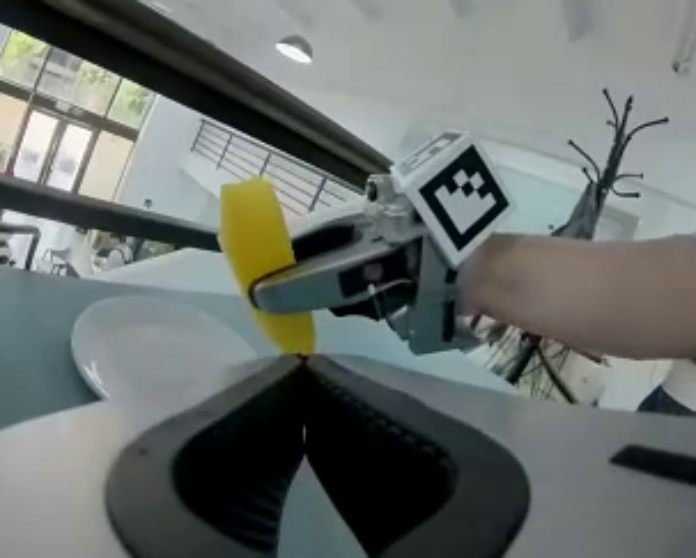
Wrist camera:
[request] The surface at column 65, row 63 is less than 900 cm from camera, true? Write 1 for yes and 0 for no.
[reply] 1
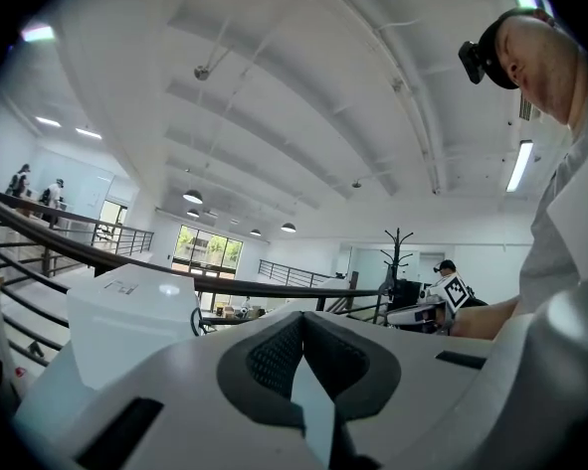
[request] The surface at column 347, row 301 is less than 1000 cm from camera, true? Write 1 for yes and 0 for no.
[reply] 1
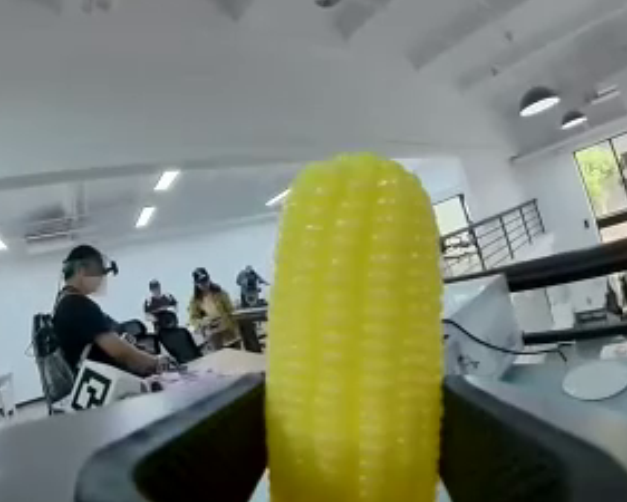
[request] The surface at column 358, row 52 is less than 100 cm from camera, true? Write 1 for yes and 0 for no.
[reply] 0
